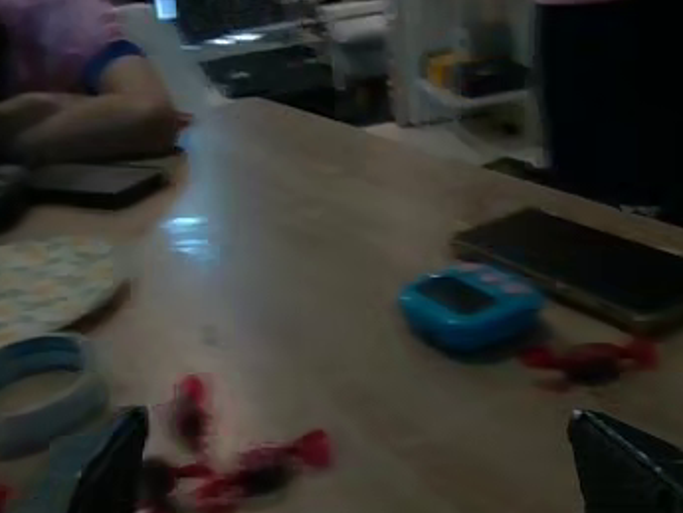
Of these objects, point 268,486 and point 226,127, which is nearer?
point 268,486

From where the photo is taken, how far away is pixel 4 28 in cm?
89.1

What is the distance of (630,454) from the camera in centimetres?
9.2

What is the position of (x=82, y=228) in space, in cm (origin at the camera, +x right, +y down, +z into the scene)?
(-20.9, -2.2, 63.8)

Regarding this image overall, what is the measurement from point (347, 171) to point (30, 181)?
298 millimetres

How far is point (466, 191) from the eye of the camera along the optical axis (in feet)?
1.95

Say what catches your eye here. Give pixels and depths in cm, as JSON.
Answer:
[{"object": "phone", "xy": [598, 262], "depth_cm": 44.1}, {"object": "blue timer", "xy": [466, 304], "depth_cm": 39.6}]

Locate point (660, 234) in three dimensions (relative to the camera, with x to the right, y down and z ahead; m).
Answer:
(0.187, -0.012, 0.483)

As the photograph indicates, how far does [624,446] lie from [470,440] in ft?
0.78

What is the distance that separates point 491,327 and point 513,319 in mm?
13

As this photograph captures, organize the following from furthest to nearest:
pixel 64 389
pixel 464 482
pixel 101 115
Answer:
pixel 101 115 → pixel 64 389 → pixel 464 482

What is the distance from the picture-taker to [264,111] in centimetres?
91.7

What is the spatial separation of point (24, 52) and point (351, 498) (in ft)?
2.50

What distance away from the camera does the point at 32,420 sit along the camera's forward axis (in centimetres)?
35.1

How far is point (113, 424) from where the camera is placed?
0.10 metres

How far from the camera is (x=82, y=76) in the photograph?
864 mm

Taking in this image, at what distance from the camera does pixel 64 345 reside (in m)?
0.41

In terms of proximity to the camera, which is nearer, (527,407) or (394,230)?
(527,407)
